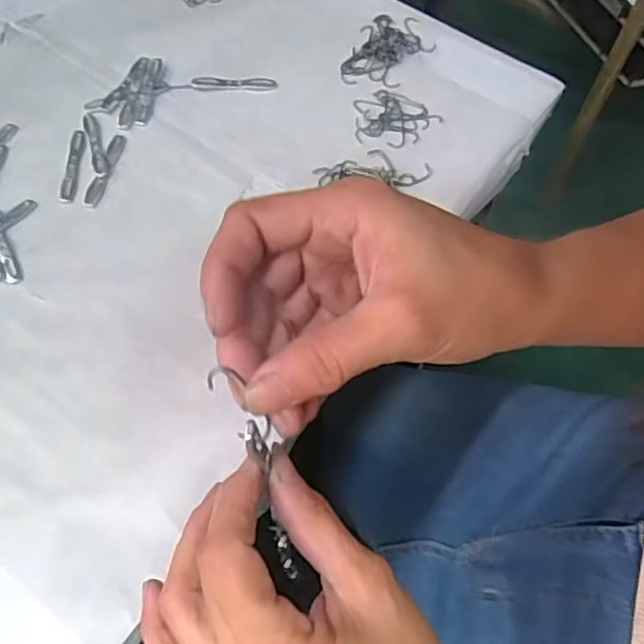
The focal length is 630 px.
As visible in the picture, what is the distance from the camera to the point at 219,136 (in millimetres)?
499

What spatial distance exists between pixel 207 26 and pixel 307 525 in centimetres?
47.1

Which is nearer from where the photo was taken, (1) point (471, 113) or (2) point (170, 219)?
(2) point (170, 219)

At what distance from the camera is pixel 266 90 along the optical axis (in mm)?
522

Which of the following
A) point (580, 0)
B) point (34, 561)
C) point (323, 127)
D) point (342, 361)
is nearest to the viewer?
point (342, 361)

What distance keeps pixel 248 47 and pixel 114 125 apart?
13.6cm

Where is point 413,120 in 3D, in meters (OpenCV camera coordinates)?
(0.074, -0.164, 0.510)

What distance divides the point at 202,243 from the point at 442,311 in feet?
0.964

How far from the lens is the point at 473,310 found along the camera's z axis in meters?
0.201

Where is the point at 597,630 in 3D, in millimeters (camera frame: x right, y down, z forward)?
(137, 153, 323)

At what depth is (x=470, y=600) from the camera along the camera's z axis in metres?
0.403

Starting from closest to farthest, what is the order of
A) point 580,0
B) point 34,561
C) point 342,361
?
1. point 342,361
2. point 34,561
3. point 580,0

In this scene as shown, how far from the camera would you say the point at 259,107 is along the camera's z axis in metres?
0.512

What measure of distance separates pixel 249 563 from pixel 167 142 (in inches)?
14.84

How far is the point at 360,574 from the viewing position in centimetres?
22.2

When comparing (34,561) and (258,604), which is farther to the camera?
(34,561)

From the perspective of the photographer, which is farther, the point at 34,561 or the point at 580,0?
the point at 580,0

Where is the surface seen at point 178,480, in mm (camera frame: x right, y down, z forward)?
(-85, 93, 378)

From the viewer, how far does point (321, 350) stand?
0.199m

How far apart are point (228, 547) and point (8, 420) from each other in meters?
0.249

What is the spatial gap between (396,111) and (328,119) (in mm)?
56

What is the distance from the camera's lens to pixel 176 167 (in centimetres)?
48.3

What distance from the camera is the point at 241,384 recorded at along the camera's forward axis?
0.202 meters
